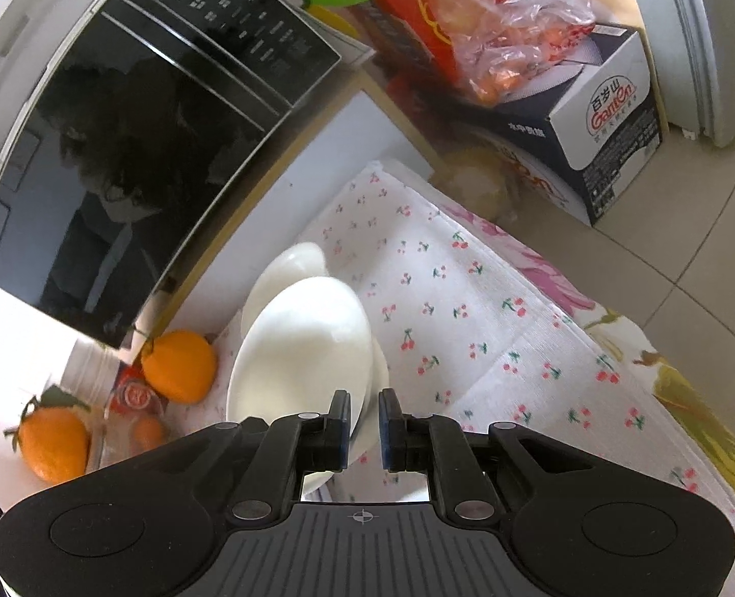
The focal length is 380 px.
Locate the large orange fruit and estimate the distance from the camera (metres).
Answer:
(180, 363), 0.414 metres

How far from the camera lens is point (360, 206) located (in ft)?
1.348

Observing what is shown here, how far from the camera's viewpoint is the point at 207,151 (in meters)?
0.351

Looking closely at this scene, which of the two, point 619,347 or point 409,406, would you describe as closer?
point 619,347

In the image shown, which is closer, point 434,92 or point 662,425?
point 662,425

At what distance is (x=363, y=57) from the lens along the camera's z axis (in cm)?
39.7

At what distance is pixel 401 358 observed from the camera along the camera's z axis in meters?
0.287

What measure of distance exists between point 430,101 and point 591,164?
0.331m

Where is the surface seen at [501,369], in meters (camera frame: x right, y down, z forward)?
(0.084, 0.044, 0.226)

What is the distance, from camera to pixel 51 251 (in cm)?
32.1

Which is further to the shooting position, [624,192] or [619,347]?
[624,192]

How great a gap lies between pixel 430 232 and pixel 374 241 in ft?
0.233

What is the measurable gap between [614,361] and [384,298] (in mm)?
198

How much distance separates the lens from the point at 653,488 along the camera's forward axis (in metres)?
0.052

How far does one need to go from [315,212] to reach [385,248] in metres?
0.164

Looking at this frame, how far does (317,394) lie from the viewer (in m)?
0.181

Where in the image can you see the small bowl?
(287,277)

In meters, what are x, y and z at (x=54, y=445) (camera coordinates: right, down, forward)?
(-0.353, 0.163, 0.297)

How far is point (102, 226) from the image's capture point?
0.341m
